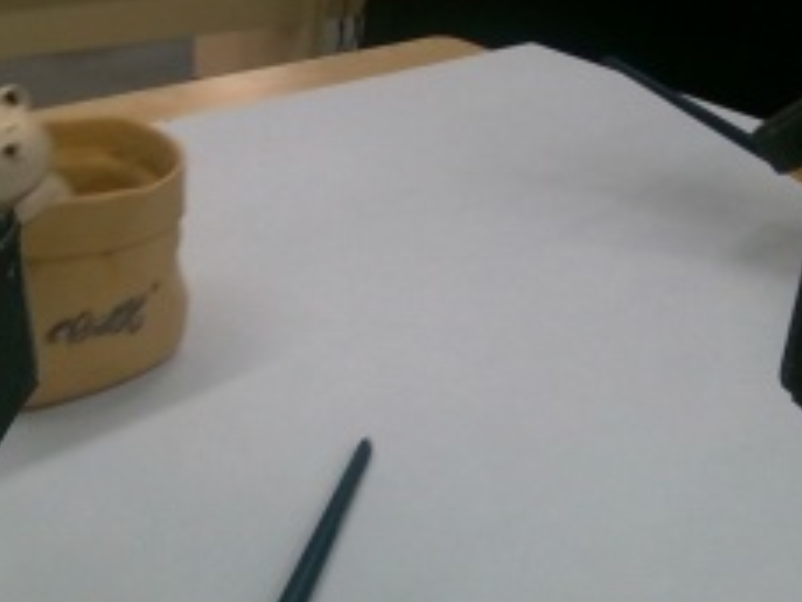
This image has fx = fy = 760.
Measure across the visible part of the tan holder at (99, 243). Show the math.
True size ≈ 9.6 cm
Edge pixels: (103, 120), (103, 386)
Apparent size = 386 - 120 = 266 px
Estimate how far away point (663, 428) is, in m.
0.278
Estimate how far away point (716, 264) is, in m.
0.390
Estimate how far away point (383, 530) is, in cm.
22.7
